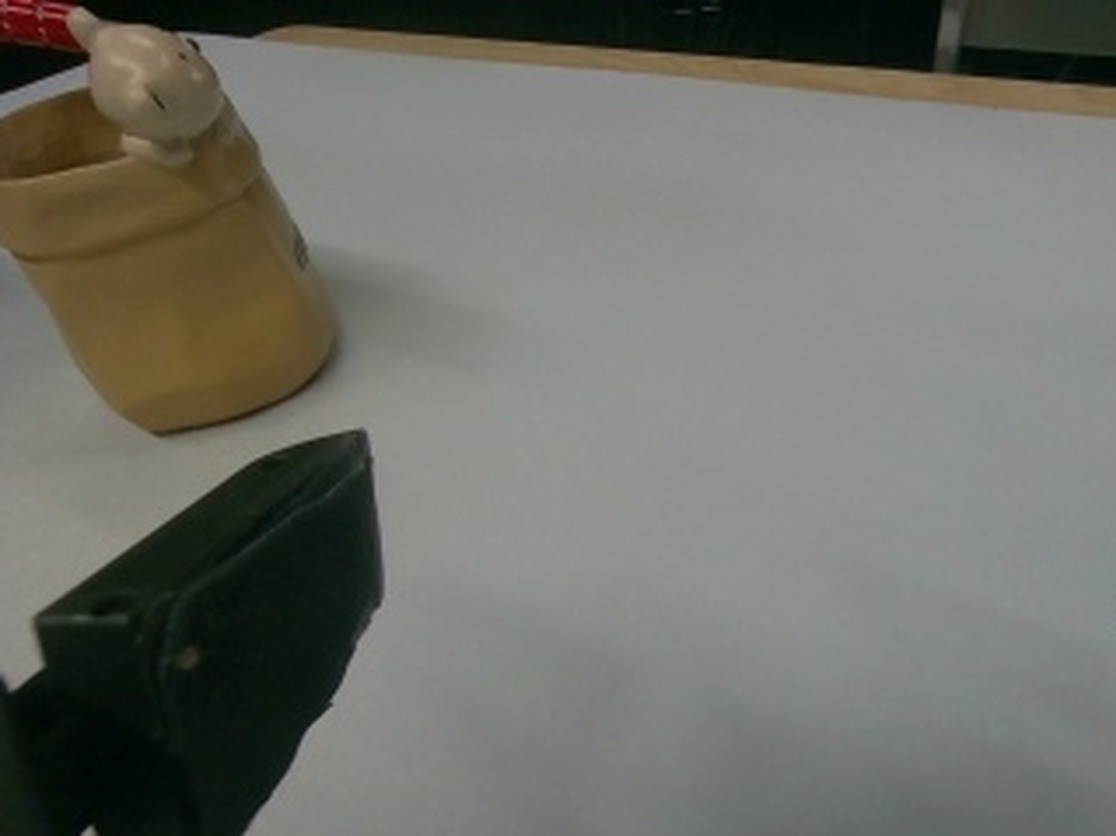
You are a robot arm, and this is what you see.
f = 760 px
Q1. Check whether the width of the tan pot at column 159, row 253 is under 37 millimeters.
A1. No.

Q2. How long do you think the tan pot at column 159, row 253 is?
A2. Roughly 109 millimeters.

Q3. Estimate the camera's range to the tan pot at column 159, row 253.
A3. Roughly 194 millimeters.

